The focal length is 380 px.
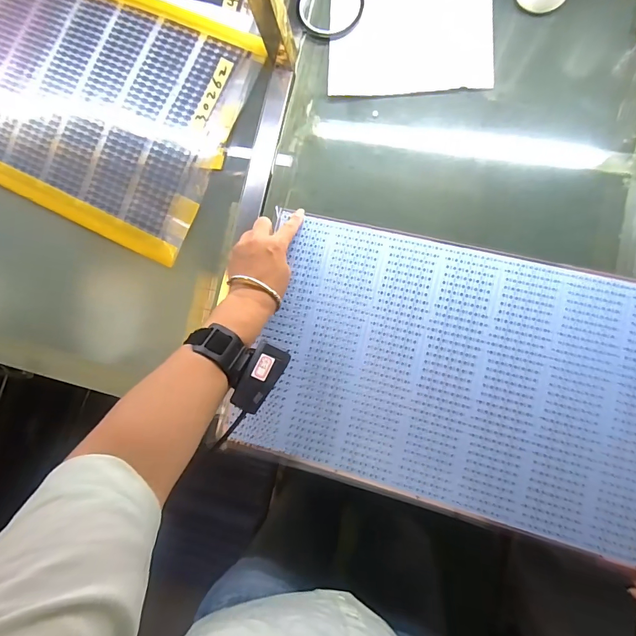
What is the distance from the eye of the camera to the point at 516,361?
0.45m

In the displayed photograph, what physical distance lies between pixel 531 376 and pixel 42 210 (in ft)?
2.35

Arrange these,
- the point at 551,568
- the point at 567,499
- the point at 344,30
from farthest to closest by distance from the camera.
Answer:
the point at 551,568, the point at 344,30, the point at 567,499

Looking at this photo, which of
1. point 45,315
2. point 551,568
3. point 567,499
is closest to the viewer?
point 567,499

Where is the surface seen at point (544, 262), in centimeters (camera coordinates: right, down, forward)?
(27.2, -6.8, 44.8)

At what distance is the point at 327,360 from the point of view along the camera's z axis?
48.1 cm

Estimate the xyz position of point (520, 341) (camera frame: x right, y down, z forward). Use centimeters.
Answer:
(24.0, 2.7, 44.6)

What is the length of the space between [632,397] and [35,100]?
88.2cm

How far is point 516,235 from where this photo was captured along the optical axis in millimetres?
456

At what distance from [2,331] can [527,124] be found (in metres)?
0.79

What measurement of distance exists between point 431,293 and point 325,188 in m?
0.20

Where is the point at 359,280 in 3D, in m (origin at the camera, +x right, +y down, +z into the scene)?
(0.054, -0.049, 0.480)

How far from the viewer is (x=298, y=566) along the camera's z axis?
0.61 meters

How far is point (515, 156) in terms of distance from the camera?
457 mm

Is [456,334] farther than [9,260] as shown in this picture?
No

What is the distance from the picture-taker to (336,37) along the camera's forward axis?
0.50 metres

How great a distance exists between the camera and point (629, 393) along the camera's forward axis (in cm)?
42.7

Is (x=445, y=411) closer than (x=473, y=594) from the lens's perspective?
Yes

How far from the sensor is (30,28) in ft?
1.85

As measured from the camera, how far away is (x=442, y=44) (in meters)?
0.48

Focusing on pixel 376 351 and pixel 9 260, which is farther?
pixel 9 260

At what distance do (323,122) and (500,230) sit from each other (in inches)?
10.71

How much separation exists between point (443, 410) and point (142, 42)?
0.65 m
